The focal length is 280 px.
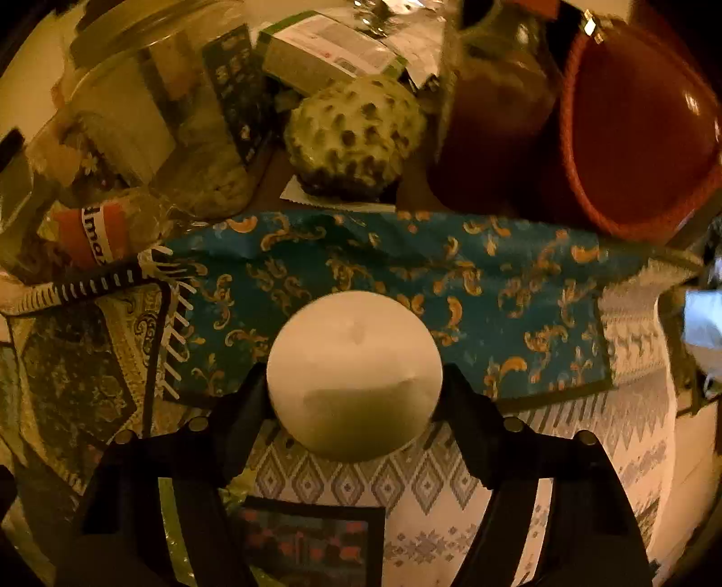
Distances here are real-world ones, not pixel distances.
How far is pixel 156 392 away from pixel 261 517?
0.088 metres

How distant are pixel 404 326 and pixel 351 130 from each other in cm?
9.5

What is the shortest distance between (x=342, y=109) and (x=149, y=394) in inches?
7.41

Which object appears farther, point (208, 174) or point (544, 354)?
point (208, 174)

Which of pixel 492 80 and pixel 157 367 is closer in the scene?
pixel 492 80

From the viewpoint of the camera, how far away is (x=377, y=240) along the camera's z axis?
118 millimetres

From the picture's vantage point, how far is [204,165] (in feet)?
0.472

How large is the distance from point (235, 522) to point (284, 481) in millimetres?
40

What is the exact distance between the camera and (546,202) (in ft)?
0.382

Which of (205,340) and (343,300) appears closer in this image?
(343,300)

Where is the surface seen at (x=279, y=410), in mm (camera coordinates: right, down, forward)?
(-27, 40, 91)

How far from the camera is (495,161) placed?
0.128 metres

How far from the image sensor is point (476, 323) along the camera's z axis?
126mm

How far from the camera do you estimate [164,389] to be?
122 mm

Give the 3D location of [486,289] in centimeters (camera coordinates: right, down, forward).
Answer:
(6.6, -0.4, 12.8)

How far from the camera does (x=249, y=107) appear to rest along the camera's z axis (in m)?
0.140

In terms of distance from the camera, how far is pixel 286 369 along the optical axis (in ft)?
0.314

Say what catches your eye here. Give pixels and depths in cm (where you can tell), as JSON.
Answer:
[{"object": "dark bottle", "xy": [492, 122], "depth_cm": 11.6}, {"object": "custard apple", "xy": [352, 136], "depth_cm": 11.8}, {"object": "large jar", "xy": [149, 113], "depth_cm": 11.7}, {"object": "round white lid-like cup", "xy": [354, 375], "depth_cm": 9.3}, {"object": "blue patterned cloth", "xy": [451, 280], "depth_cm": 12.9}, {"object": "orange jug", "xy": [641, 127]}]
